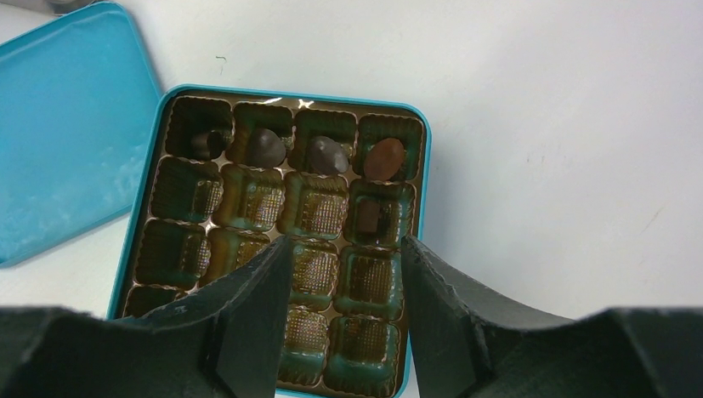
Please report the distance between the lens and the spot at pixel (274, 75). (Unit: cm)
That's 31 cm.
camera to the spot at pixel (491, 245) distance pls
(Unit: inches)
That's 11 in.
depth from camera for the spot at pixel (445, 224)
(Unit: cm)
I'd say 27 cm.
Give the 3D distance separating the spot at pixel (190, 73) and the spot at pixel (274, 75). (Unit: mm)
They're about 73 mm apart.
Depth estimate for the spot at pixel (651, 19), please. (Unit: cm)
Close to 29 cm.
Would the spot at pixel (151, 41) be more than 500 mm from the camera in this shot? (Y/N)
N.
